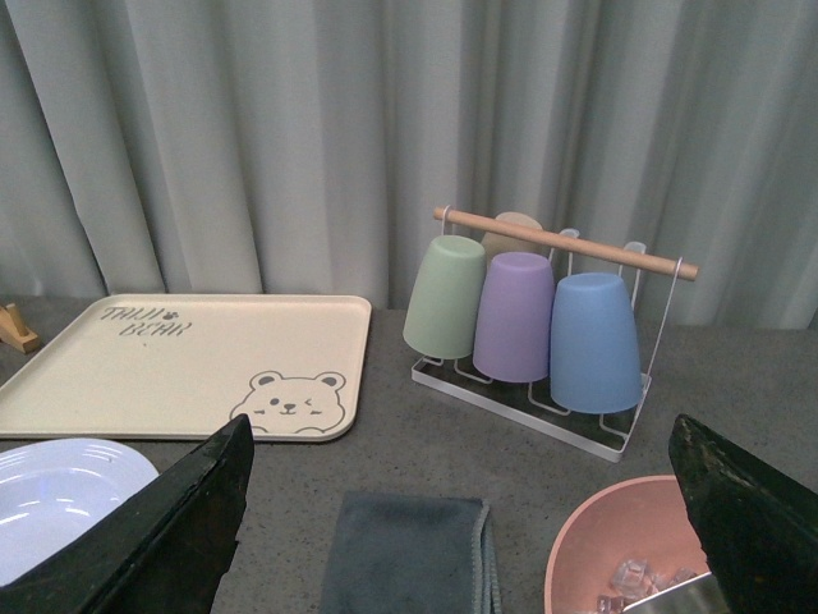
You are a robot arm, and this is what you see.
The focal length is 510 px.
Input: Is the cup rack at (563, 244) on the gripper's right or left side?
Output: Right
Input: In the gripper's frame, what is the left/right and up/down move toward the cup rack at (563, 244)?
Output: Right 5.3 in / down 4.5 in
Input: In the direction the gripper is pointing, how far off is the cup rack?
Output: About 14.6 in
